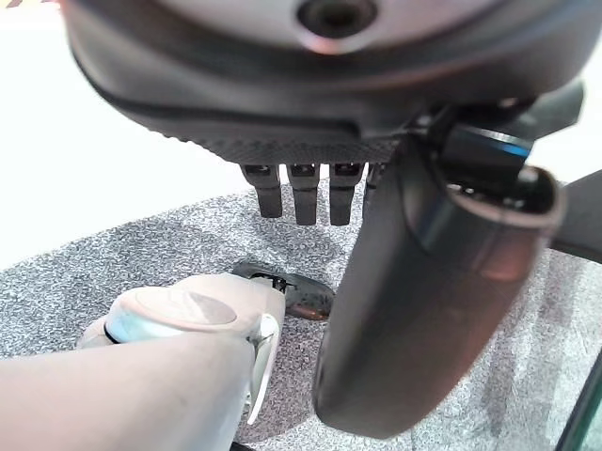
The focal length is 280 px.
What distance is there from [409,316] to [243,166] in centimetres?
9.5

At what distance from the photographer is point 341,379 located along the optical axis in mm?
81

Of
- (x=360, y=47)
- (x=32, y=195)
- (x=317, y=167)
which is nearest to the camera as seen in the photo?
(x=360, y=47)

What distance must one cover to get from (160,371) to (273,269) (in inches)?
14.23

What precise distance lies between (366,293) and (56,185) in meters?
0.56

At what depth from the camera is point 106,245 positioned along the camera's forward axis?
447 millimetres

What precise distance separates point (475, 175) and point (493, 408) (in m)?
0.65

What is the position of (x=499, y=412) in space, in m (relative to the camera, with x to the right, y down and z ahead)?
(0.342, 0.324, 0.528)

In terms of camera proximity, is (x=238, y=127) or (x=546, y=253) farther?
(x=546, y=253)

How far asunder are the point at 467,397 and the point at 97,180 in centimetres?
72.9

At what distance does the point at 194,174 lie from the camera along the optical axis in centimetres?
47.0

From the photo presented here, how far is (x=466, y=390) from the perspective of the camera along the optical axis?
518 mm

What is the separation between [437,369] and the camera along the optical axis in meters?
0.07

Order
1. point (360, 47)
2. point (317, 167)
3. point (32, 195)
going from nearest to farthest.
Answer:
point (360, 47) → point (317, 167) → point (32, 195)

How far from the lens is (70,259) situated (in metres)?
0.44

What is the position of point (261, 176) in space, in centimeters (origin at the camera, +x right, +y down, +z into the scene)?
(-2.5, -2.9, 13.6)

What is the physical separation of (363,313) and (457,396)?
0.58 metres

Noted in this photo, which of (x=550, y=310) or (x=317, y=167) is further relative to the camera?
(x=550, y=310)

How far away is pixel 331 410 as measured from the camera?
0.09 metres

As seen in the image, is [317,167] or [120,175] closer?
[317,167]

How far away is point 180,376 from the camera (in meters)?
0.13

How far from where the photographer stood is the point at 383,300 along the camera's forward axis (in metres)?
0.06

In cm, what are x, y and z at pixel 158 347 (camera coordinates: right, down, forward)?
(-7.5, 5.3, 13.7)
